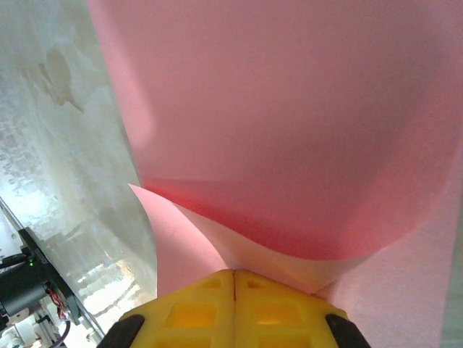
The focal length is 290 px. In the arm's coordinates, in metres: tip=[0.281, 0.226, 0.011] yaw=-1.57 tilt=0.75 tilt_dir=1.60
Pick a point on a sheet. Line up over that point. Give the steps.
Sheet: pixel (289, 109)
Spot straight below the gripper: (236, 282)
Error right in the picture ~ 0.015 m
Error up in the picture ~ 0.059 m
Picture right, in the arm's axes = (cos(yaw), sin(yaw)) = (cos(-1.57), sin(-1.57)) = (0.001, -1.000)
Picture up, in the arm's axes = (-sin(yaw), cos(yaw)) = (1.000, 0.001)
Move = error right * picture right + error up * picture up = 0.015 * (0.001, -1.000) + 0.059 * (1.000, 0.001) = (0.059, -0.015) m
New position = tip + move = (0.281, 0.226) + (0.059, -0.015) = (0.340, 0.211) m
Distance to move = sqrt(0.059**2 + (-0.015)**2) = 0.061 m
Lined up before moving (within 0.02 m)? 0.061 >= 0.02, so no
